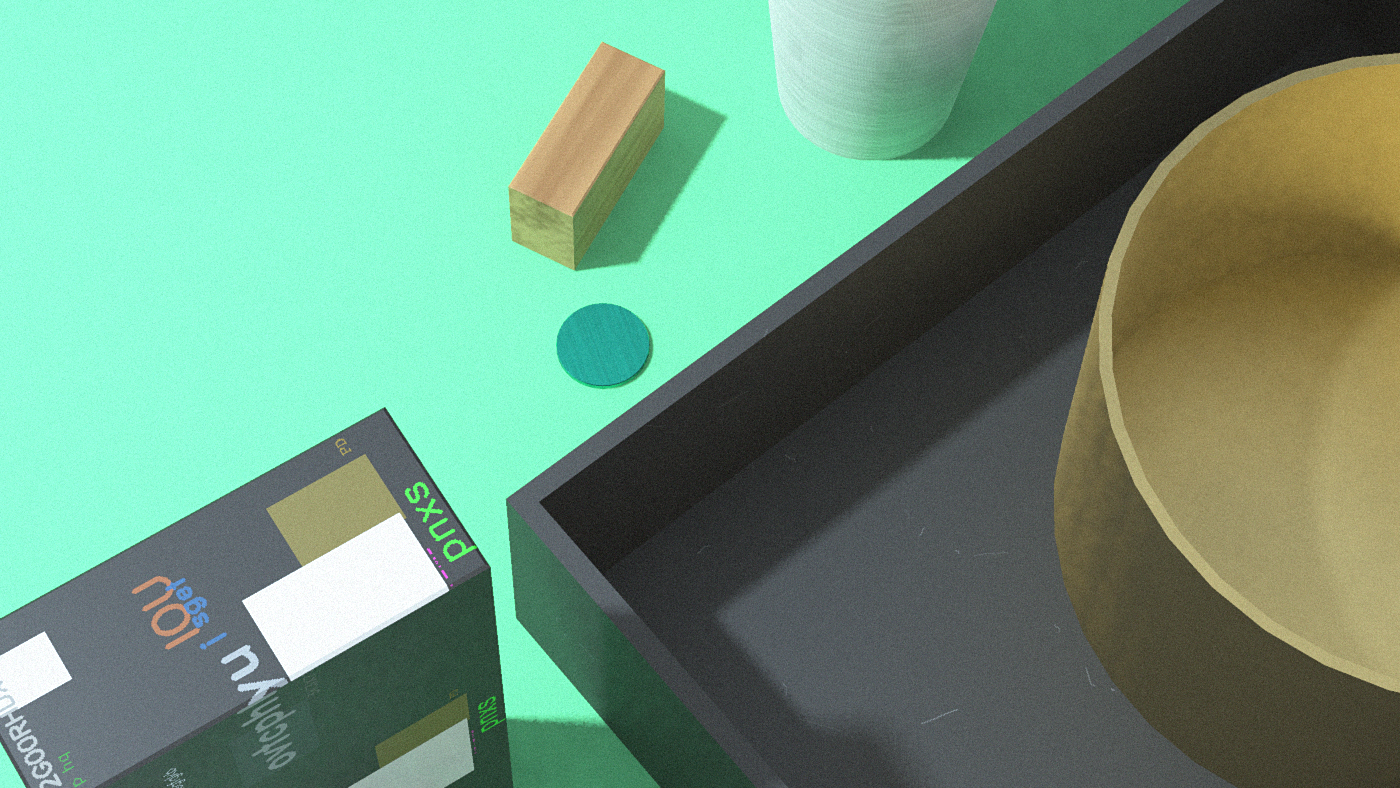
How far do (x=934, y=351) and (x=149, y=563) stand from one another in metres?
0.28

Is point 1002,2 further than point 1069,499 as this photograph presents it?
Yes

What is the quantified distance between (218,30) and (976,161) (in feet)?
0.76

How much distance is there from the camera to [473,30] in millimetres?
814

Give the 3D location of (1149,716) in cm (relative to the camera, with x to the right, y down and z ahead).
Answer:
(11.3, 8.1, 72.0)

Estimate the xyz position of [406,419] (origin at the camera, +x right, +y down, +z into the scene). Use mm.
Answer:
(-78, 7, 759)

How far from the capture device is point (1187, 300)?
77.3cm

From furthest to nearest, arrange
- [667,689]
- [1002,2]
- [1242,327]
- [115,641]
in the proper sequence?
[1002,2] → [1242,327] → [667,689] → [115,641]

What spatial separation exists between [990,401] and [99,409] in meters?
0.24

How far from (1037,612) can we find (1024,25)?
18.2 centimetres

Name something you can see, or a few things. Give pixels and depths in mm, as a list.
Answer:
- block (587,155): 761 mm

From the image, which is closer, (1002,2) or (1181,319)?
(1181,319)

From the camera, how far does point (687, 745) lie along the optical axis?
66.7 centimetres

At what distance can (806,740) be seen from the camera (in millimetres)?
719

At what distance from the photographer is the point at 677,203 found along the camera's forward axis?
0.79 m

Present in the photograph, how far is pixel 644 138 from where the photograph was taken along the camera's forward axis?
2.579 feet

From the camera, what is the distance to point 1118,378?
0.76 m

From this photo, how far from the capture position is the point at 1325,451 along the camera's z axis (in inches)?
29.70
